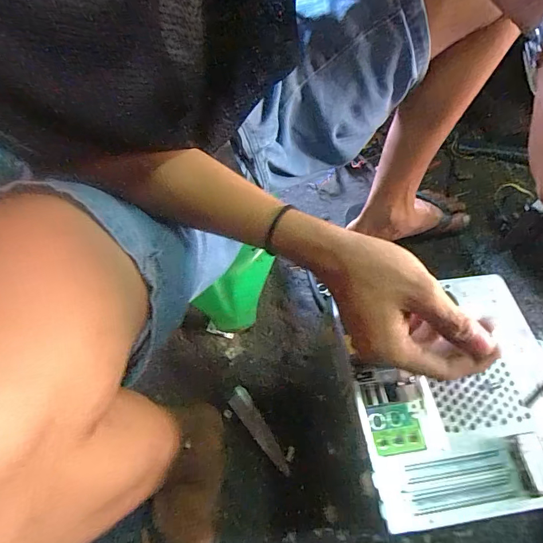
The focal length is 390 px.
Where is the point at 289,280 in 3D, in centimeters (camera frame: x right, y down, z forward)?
(3.2, 1.6, 70.7)

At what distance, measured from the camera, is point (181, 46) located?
0.250m

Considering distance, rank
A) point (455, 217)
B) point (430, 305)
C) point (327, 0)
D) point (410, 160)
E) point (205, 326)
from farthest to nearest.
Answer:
point (455, 217) → point (205, 326) → point (410, 160) → point (327, 0) → point (430, 305)

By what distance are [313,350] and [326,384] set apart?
5.7 cm

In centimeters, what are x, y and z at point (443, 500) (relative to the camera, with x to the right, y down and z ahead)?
(12.7, 16.9, 29.1)

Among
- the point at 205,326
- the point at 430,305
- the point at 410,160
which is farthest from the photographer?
the point at 205,326

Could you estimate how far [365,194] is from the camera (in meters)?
0.829

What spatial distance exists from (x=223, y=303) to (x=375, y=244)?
0.356 metres

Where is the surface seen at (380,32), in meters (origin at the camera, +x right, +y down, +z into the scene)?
(0.120, -0.263, 0.434)

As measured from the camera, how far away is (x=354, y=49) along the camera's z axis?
0.446 m

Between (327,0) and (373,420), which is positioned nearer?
(373,420)

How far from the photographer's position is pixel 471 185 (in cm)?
81.2

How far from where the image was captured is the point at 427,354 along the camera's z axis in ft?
0.887

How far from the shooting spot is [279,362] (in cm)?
63.3

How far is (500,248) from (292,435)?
0.537 meters

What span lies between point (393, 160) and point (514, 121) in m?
0.369

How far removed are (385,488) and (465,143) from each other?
762mm

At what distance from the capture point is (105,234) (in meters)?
0.260

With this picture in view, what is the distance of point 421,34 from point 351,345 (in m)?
0.352

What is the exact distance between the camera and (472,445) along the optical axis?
0.309 meters

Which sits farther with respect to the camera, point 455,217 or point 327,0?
point 455,217

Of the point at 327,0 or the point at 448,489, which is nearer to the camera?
the point at 448,489

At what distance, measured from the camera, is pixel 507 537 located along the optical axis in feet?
1.704
